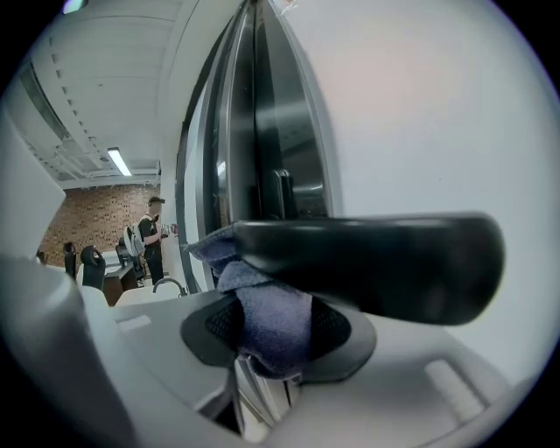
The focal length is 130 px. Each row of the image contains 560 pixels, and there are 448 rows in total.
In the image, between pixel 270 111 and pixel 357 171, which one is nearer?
pixel 357 171

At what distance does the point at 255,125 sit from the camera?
0.13 meters

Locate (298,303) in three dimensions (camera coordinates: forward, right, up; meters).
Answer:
(0.073, 0.011, -0.051)

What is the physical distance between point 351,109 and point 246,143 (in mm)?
105

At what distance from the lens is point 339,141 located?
87 millimetres

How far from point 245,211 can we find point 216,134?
0.363 feet

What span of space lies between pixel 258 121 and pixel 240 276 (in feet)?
0.51

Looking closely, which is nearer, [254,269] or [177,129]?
[254,269]

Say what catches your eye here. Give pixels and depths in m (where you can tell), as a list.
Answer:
- cloth (262, 306): 0.073 m
- person (154, 228)
- black handle bar (375, 262)

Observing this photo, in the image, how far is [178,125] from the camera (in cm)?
136.8

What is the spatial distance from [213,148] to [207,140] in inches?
0.74

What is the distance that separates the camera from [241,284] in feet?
0.24

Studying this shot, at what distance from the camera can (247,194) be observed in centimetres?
12.7

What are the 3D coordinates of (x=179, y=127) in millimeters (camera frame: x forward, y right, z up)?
(1410, -1467, 1363)

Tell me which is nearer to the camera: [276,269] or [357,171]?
[276,269]

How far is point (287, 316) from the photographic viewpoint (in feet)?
0.23

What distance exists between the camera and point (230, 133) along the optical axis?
0.12m

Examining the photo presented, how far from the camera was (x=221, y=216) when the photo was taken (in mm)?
132
